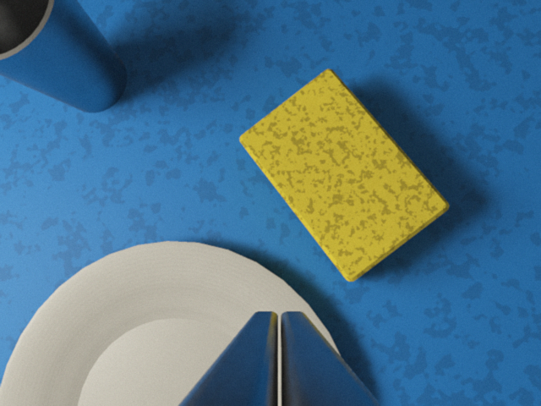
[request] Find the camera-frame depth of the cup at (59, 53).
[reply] 10.0 inches
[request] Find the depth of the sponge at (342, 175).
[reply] 10.3 inches
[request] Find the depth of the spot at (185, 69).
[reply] 13.1 inches
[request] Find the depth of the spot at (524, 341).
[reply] 10.7 inches
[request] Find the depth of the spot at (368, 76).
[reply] 12.2 inches
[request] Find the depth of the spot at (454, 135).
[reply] 11.6 inches
